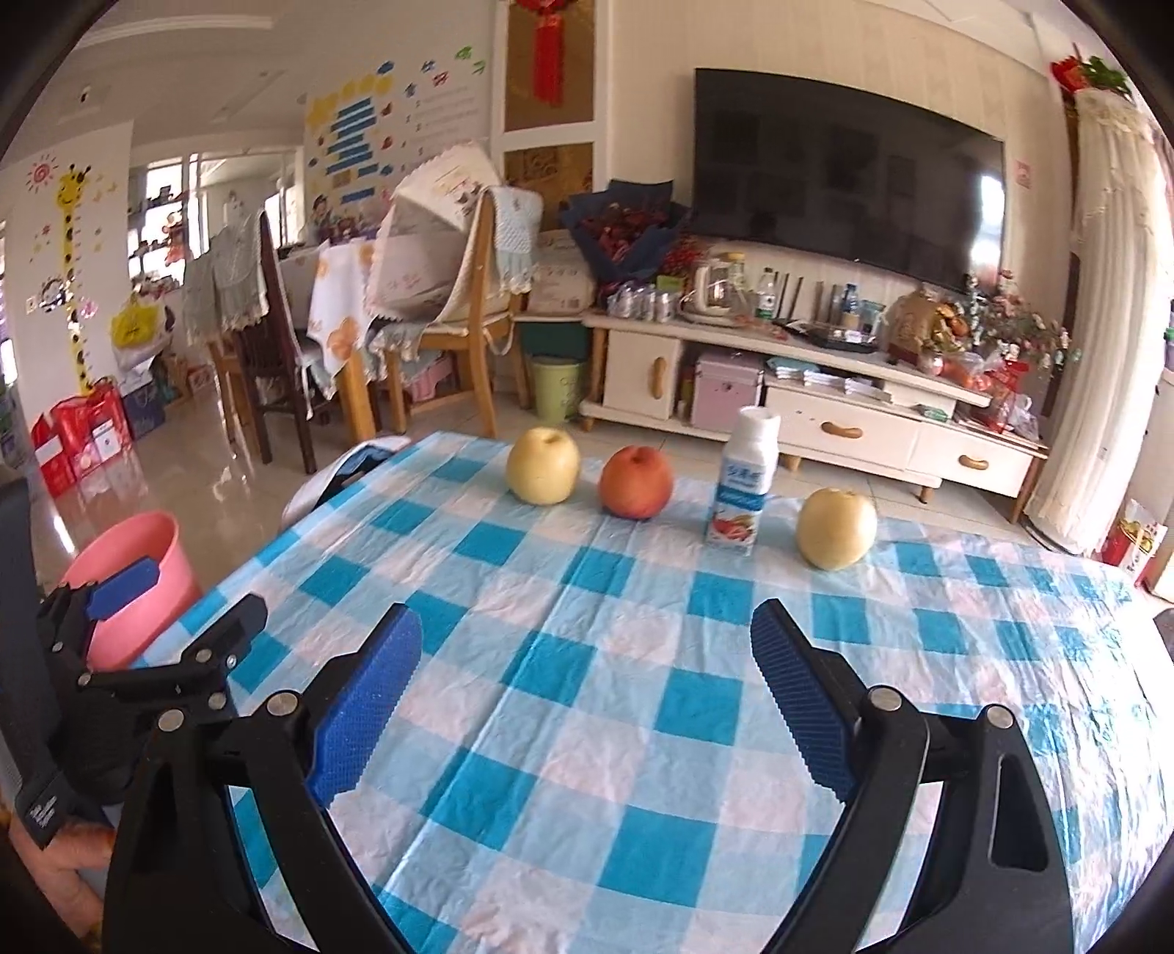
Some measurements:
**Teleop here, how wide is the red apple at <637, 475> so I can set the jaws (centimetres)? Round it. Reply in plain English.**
Looks like 7 cm.

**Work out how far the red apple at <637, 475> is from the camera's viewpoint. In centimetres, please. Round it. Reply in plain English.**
The camera is 44 cm from the red apple at <637, 475>.

